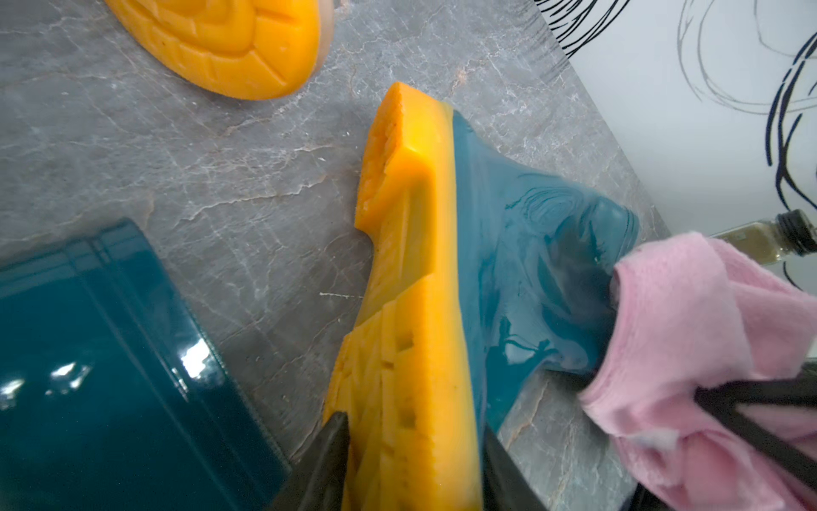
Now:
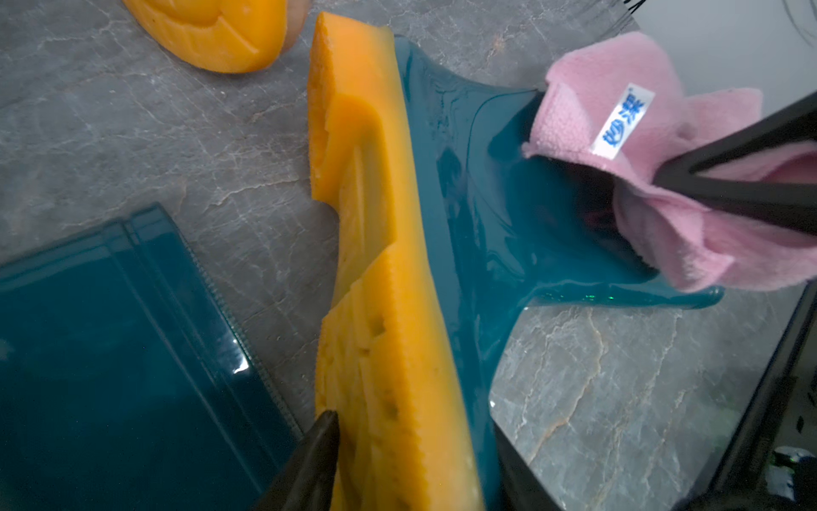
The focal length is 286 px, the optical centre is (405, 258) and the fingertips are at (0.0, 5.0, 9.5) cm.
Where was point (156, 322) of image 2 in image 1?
[131, 345]
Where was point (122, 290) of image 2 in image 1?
[92, 312]
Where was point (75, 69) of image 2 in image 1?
[19, 66]
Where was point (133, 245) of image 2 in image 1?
[103, 264]
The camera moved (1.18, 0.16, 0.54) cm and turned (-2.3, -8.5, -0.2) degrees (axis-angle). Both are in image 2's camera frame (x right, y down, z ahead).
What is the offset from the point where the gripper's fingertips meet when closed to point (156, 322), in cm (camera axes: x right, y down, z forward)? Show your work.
Same point in image 1: (131, 345)
Lens distortion: small
Corrected for the turn = (131, 345) rotated by (2.3, 8.5, 0.2) degrees = (205, 323)
Disparity in x = 205 − 156 = 49 px
Pixels from centre = 205 − 405 = -200 px
Depth = (focal length × move right − pixels from centre × move ahead) / disparity = (286 × 1.18 − (-200) × 0.54) / 49 = (337.48 − (-108)) / 49 = 445.48 / 49 = 9.1 cm
Right of the camera = (x − centre x) × depth / focal length = (156 − 405) × 9.1 / 286 = -7.9 cm
Down from the camera = (y − centre y) × depth / focal length = (322 − 258) × 9.1 / 286 = 2.0 cm
Offset = (right, down, depth) − fingertips = (-7.9, 2.0, 9.1) − (0.0, 5.0, 9.5) = (-7.9, -3.0, -0.4) cm
Would the fingertips close on that exact spot? no
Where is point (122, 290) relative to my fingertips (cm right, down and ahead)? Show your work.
Same point in image 1: (92, 312)
Lens distortion: small
Corrected for the turn = (92, 312) rotated by (2.3, 8.5, 0.2) degrees = (174, 293)
Disparity in x = 174 − 122 = 52 px
Pixels from centre = 174 − 405 = -231 px
Depth = (focal length × move right − pixels from centre × move ahead) / disparity = (286 × 1.18 − (-231) × 0.54) / 52 = (337.48 − (-124.74)) / 52 = 462.22 / 52 = 8.9 cm
Right of the camera = (x − centre x) × depth / focal length = (122 − 405) × 8.9 / 286 = -8.8 cm
Down from the camera = (y − centre y) × depth / focal length = (290 − 258) × 8.9 / 286 = 1.0 cm
Offset = (right, down, depth) − fingertips = (-8.8, 1.0, 8.9) − (0.0, 5.0, 9.5) = (-8.8, -4.0, -0.6) cm
Would the fingertips close on that exact spot? no
